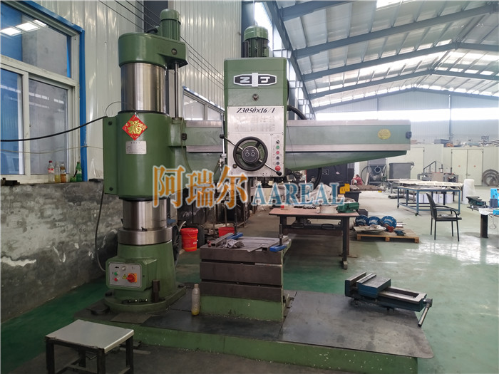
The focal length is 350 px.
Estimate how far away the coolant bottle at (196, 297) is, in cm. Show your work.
Opposite edges: (195, 283), (195, 315)
Physical size ≈ 25.5 cm
Size in pixels = 315 − 283 = 32 px
Depth = focal length × physical size / size in pixels = 350 × 25.5 / 32 = 278.9 cm
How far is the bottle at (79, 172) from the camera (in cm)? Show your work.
Opposite edges: (77, 161), (79, 182)
Physical size ≈ 23.1 cm
Size in pixels = √((79 − 77)² + (182 − 161)²) = 21 px
Depth = focal length × physical size / size in pixels = 350 × 23.1 / 21 = 385.0 cm
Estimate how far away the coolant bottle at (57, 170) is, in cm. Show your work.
Opposite edges: (57, 161), (57, 182)
Physical size ≈ 22.3 cm
Size in pixels = 182 − 161 = 21 px
Depth = focal length × physical size / size in pixels = 350 × 22.3 / 21 = 371.7 cm
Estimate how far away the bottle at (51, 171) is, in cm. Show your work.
Opposite edges: (50, 160), (51, 182)
Physical size ≈ 22.3 cm
Size in pixels = √((51 − 50)² + (182 − 160)²) = 22 px
Depth = focal length × physical size / size in pixels = 350 × 22.3 / 22 = 354.8 cm
